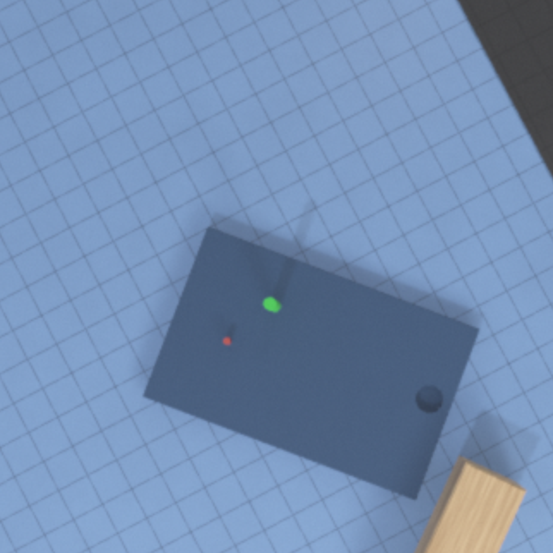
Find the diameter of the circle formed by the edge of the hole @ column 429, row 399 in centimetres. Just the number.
1.8
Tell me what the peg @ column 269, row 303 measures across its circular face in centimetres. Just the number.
0.7
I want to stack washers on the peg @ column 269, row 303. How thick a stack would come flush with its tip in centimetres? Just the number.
5.1
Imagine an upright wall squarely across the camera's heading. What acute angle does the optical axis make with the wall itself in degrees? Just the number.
5
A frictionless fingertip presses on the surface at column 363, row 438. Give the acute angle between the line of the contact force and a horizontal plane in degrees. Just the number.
90
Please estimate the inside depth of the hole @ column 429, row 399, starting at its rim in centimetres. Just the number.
0.6
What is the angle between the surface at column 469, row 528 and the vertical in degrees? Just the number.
90
